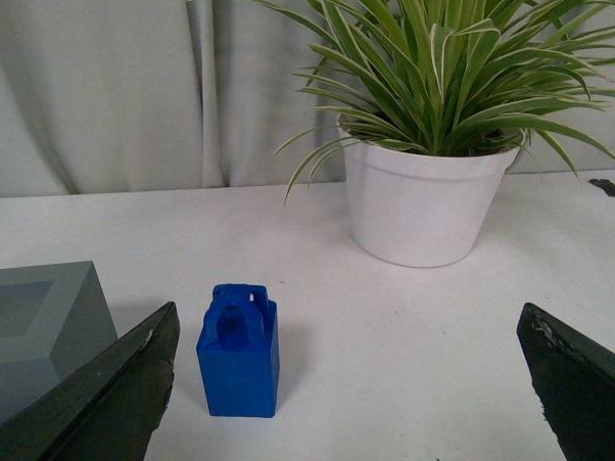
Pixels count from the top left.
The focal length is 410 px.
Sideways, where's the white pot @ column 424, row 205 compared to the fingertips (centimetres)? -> 10.0 to the right
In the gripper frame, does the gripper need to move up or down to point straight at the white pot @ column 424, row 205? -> down
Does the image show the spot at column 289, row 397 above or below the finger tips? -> below
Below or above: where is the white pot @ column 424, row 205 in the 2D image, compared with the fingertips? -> above
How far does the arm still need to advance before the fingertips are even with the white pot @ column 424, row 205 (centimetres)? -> 25.7
